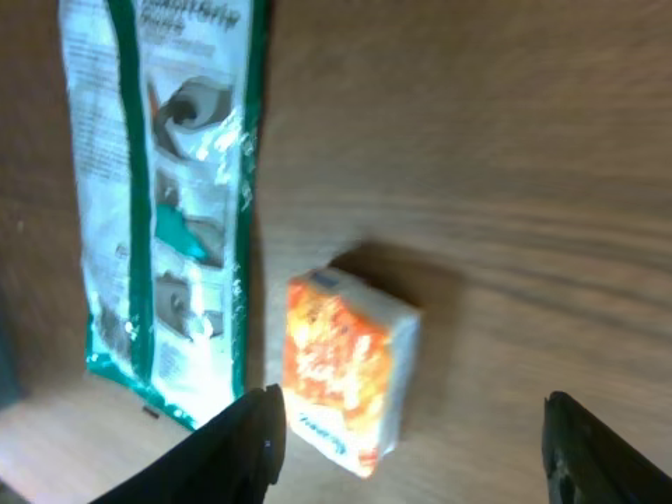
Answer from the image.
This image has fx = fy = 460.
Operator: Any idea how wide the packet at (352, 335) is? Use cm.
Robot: Approx. 5.2 cm
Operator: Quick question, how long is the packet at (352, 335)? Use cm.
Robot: Approx. 7.8 cm
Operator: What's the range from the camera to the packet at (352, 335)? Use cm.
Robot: Approx. 16.9 cm
